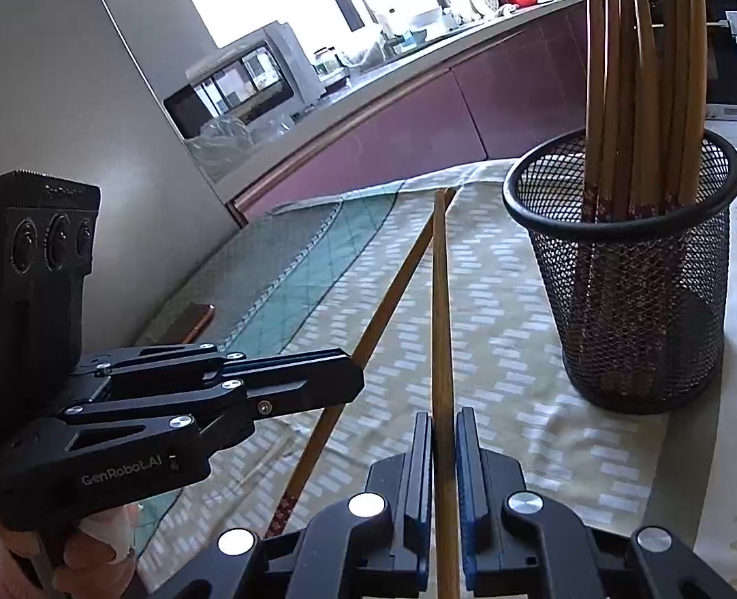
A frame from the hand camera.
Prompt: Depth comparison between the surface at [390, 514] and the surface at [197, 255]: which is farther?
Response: surface at [197, 255]

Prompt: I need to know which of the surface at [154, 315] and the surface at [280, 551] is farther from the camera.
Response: surface at [154, 315]

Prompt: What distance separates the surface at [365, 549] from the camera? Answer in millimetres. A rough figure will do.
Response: 70

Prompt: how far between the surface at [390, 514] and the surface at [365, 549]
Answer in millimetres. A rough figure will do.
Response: 10

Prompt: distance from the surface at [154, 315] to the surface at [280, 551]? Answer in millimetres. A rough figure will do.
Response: 568

